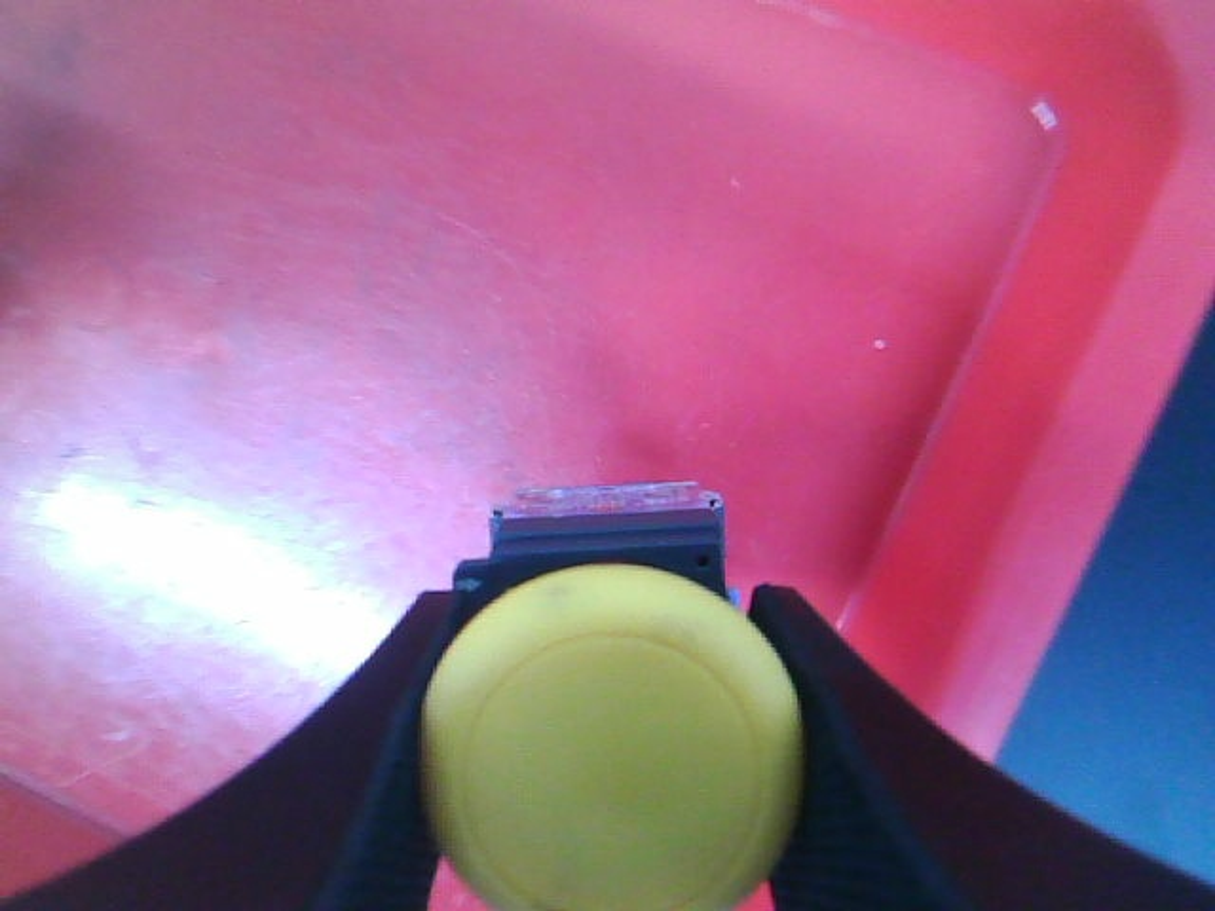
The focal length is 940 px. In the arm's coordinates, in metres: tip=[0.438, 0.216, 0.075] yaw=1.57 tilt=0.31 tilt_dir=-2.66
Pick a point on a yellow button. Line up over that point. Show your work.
Yellow button: at (614, 722)
Going straight down, the gripper lands at: (603, 659)
Gap right in the image ≈ 0.004 m
Gap up in the image ≈ 0.004 m
Image right, in the arm's axes = (cos(yaw), sin(yaw)) = (cos(1.57), sin(1.57)) = (0.001, 1.000)
Image up, in the arm's axes = (-sin(yaw), cos(yaw)) = (-1.000, 0.001)
Move = gap right × image right + gap up × image up = 0.004 × (0.001, 1.000) + 0.004 × (-1.000, 0.001) = (-0.004, 0.004) m
Target = tip + move = (0.438, 0.216) + (-0.004, 0.004) = (0.434, 0.220) m
Distance to move = √((-0.004)² + 0.004²) = 0.006 m
Lined up to begin with (within 0.02 m)? 0.006 < 0.02, so yes
